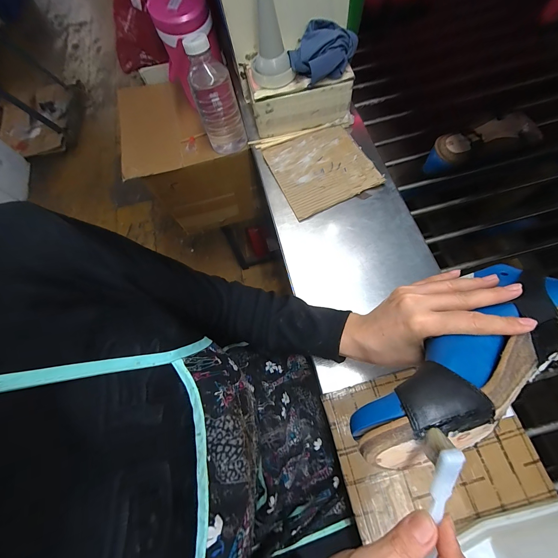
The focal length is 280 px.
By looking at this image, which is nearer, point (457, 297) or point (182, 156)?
point (457, 297)

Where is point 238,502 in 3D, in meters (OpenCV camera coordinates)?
(-0.029, 0.164, 0.207)

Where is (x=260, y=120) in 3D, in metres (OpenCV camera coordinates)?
(-0.036, -0.316, 0.546)

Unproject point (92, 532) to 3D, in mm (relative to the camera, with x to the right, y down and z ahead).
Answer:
(-88, 120, 137)

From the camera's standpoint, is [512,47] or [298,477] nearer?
[298,477]

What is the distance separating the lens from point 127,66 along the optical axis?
31.32 inches

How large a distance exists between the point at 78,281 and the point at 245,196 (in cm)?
73.4

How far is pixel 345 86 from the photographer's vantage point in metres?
0.511

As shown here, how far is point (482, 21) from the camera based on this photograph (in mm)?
681

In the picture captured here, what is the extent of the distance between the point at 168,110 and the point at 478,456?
3.288ft

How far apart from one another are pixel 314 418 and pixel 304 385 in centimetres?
5.4

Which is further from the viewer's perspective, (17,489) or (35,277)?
(35,277)

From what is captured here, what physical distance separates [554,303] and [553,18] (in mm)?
952

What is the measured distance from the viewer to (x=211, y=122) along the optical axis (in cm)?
63.5

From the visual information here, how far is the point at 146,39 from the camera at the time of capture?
0.717 metres

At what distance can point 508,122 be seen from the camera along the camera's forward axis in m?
0.520

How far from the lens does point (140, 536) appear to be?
0.485ft

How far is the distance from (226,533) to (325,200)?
1.523 feet

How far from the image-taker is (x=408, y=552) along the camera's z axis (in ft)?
0.568

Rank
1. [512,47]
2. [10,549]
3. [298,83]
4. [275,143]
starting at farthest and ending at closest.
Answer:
1. [512,47]
2. [275,143]
3. [298,83]
4. [10,549]

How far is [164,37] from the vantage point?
58.5cm

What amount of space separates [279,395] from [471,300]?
283 millimetres

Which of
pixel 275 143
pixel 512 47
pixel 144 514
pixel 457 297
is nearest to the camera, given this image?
pixel 144 514
